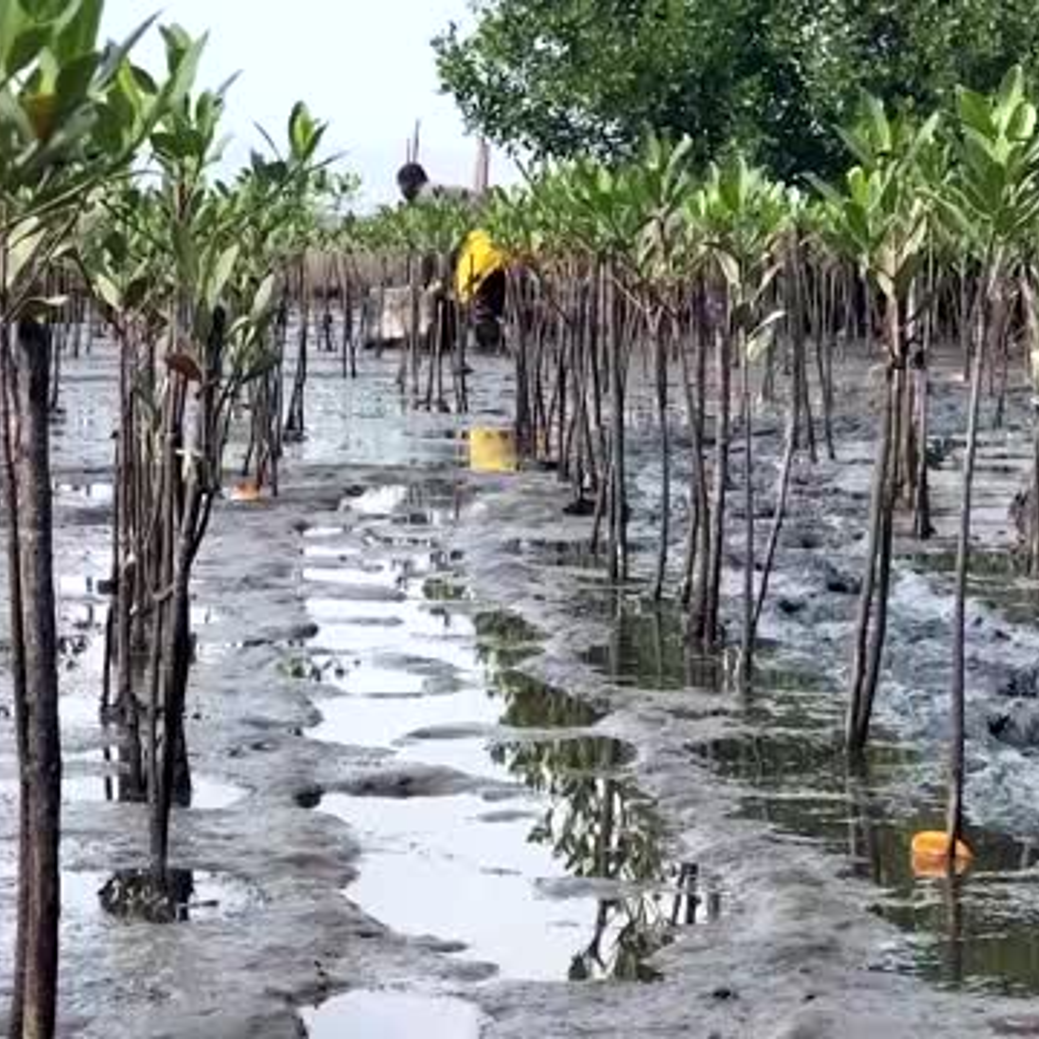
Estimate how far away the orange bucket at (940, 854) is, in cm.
752.0
